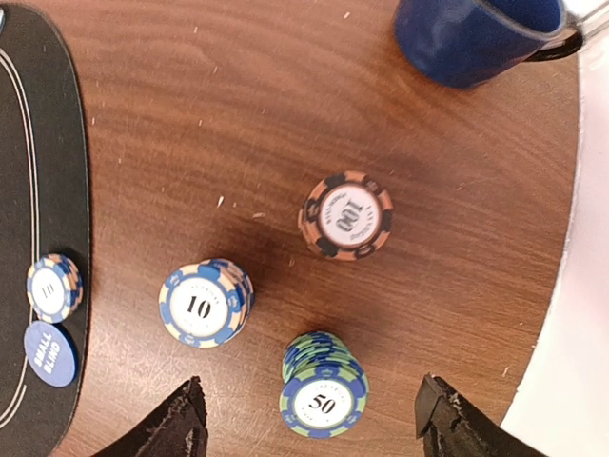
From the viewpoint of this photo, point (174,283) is 0.139 metres away.
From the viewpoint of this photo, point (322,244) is 0.141 metres away.
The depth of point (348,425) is 0.133 metres.
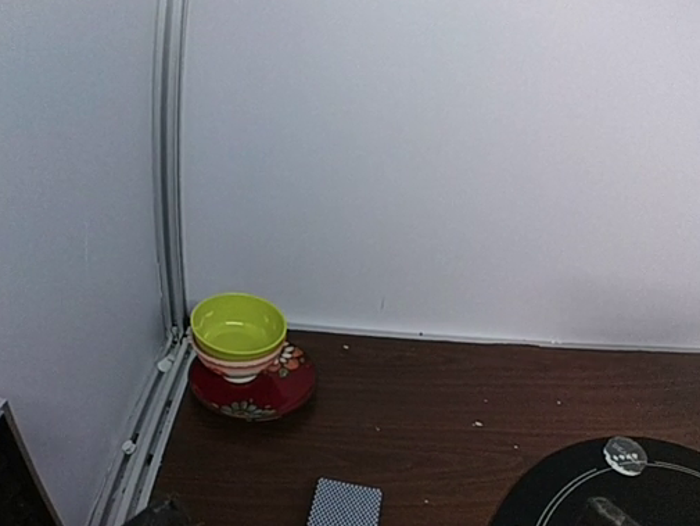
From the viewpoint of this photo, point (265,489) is 0.418 metres away.
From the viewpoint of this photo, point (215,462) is 0.439 metres away.
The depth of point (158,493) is 0.393 metres.
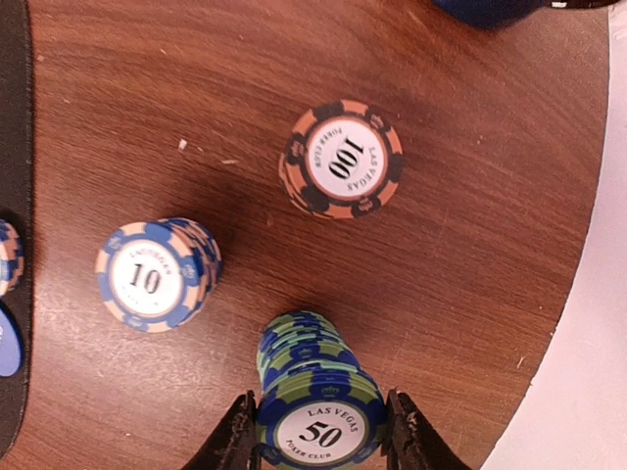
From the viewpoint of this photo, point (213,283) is 0.129 metres away.
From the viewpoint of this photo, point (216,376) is 0.148 metres away.
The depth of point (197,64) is 0.134 metres.
